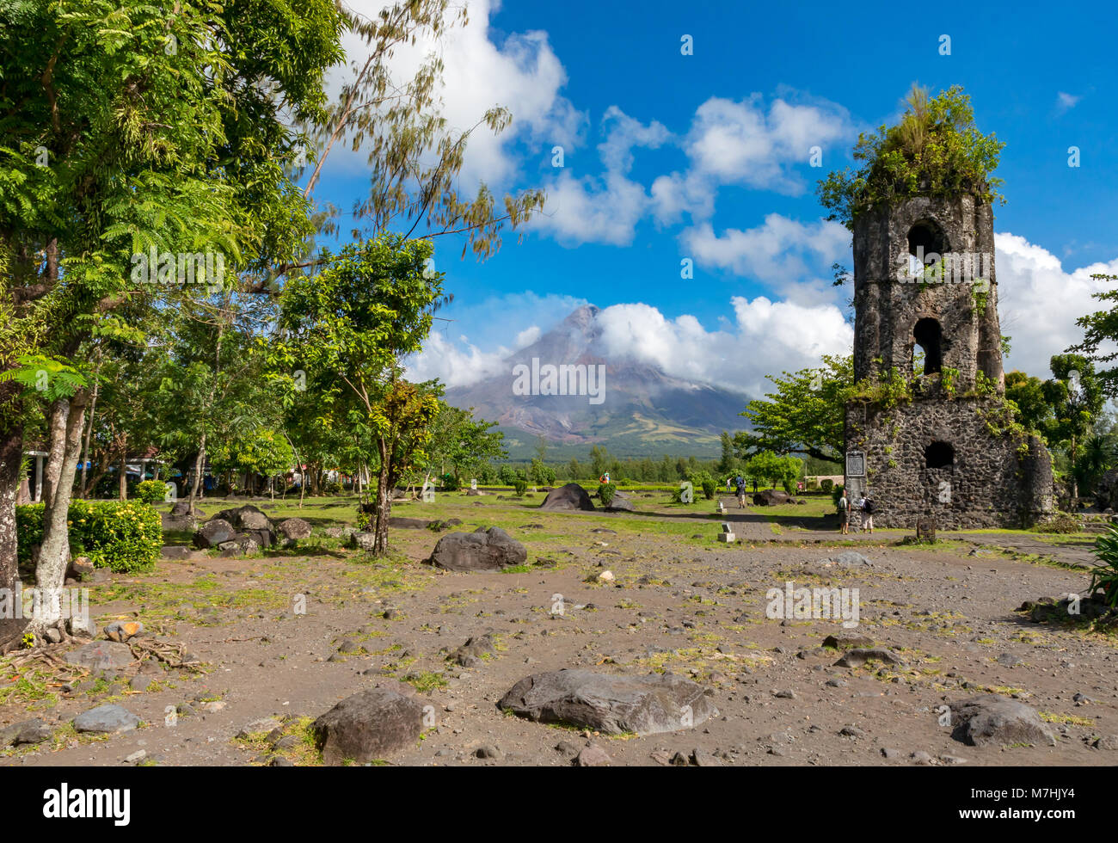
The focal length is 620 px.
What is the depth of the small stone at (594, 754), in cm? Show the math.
Edges: (575, 762), (613, 762)
Physical span: about 31.2 cm
Apparent span = 613 - 575 = 38 px
Distance from the camera = focal length * physical span / apparent span = 620 * 31.2 / 38 = 509.1 cm
